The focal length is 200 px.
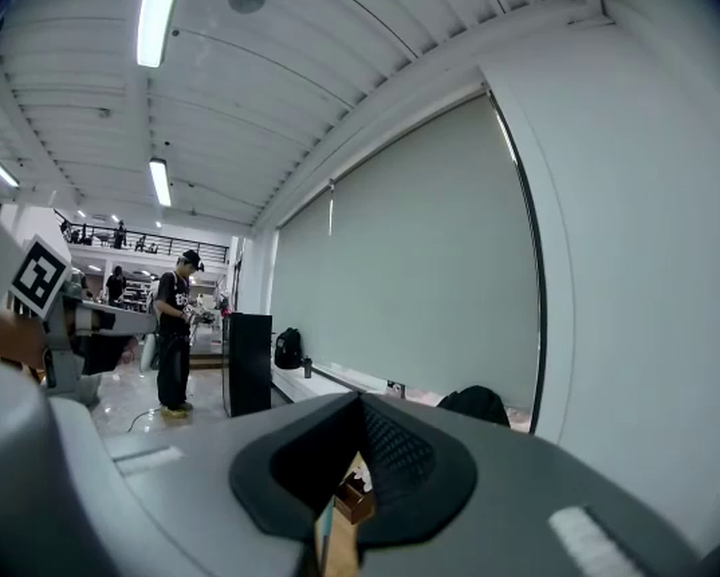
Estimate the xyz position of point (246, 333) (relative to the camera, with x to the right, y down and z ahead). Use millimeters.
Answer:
(-1019, 395, 1644)

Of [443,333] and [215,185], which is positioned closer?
[443,333]

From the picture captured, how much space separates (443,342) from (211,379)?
3.178 meters

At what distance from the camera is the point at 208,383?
2286 mm

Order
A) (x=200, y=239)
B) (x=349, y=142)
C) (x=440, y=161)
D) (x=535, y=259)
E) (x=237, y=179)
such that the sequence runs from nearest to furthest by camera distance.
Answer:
1. (x=535, y=259)
2. (x=440, y=161)
3. (x=349, y=142)
4. (x=237, y=179)
5. (x=200, y=239)

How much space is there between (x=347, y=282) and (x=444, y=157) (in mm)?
1211

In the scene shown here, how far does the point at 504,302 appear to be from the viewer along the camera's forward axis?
0.853 meters

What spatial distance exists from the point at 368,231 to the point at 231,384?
177.5cm

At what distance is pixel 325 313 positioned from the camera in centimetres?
199.2

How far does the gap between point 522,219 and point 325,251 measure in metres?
1.737

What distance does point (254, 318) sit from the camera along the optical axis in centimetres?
171.7

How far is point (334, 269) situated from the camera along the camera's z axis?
1.943 m

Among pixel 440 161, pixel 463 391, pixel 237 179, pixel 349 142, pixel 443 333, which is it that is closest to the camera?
pixel 463 391

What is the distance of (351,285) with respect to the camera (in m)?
1.717

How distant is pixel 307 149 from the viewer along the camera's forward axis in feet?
6.730

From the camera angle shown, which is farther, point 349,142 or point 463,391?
point 349,142

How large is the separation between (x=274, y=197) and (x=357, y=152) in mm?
1839

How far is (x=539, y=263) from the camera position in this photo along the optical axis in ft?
2.456

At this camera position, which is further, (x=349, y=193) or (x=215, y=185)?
(x=215, y=185)

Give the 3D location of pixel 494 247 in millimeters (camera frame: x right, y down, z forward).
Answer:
(682, -213, 914)

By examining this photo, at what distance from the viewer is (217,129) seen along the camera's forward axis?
1546 millimetres

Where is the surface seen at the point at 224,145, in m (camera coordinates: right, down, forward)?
(-1.531, -1.634, 1.787)

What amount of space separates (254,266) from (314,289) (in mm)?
2264
